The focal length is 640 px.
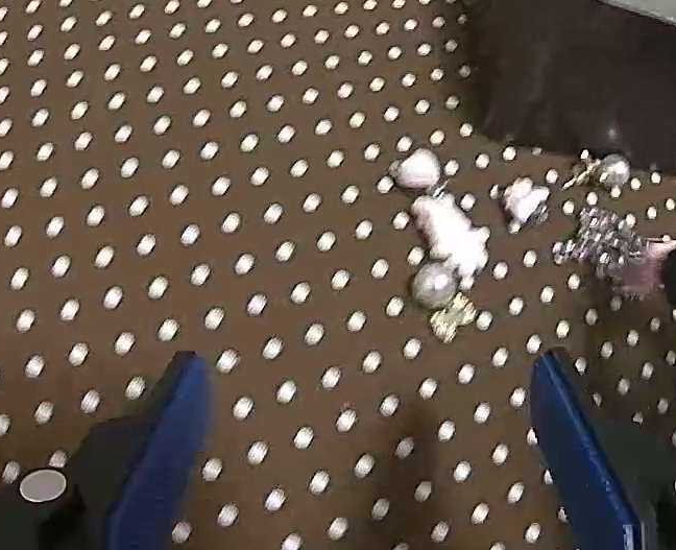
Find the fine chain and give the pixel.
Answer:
[601,235]

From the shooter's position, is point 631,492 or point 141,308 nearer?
point 631,492

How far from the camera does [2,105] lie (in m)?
0.170

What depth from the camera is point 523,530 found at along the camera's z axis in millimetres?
158

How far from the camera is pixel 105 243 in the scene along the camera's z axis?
0.534ft

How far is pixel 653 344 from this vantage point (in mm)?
190

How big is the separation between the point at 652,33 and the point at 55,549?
18.1 centimetres

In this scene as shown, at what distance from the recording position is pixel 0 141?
166 millimetres

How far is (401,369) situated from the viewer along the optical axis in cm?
16.9

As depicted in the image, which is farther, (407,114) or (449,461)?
(407,114)

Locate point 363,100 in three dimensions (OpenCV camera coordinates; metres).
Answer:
(0.008, -0.056, 0.202)

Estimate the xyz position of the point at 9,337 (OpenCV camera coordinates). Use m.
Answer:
(-0.082, 0.018, 0.147)

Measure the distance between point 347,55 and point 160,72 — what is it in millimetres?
63

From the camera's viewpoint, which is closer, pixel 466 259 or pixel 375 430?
pixel 375 430

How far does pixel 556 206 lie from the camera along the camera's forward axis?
8.00 inches

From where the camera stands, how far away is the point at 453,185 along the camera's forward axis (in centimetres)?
19.7

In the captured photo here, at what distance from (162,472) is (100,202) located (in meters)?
0.095

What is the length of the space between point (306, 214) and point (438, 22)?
10.1 centimetres
